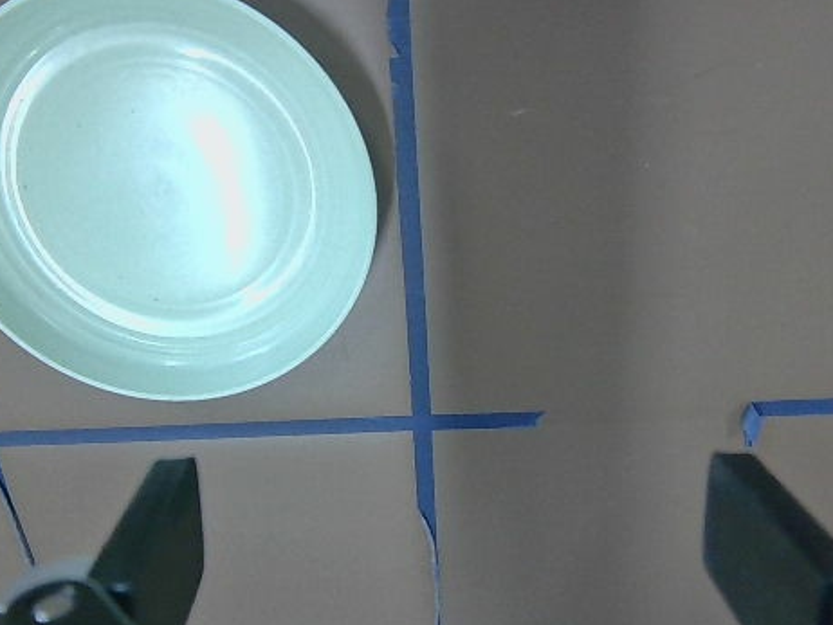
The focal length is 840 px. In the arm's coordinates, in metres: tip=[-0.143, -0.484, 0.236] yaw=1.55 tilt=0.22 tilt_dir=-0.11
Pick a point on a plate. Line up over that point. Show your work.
Plate: pixel (150, 191)
Spot straight below the gripper: (436, 141)
Error right in the picture ≈ -0.129 m
Error up in the picture ≈ -0.020 m
Picture right, in the arm's axes = (cos(yaw), sin(yaw)) = (cos(1.55), sin(1.55)) = (0.021, 1.000)
Picture up, in the arm's axes = (-sin(yaw), cos(yaw)) = (-1.000, 0.021)
Move = error right × picture right + error up × picture up = -0.129 × (0.021, 1.000) + (-0.020) × (-1.000, 0.021) = (0.017, -0.129) m
Goal = tip + move = (-0.143, -0.484) + (0.017, -0.129) = (-0.126, -0.613) m
Distance to move = √(0.017² + (-0.129)²) = 0.130 m
Lined up before the move (within 0.02 m)? 0.130 ≥ 0.02, so no
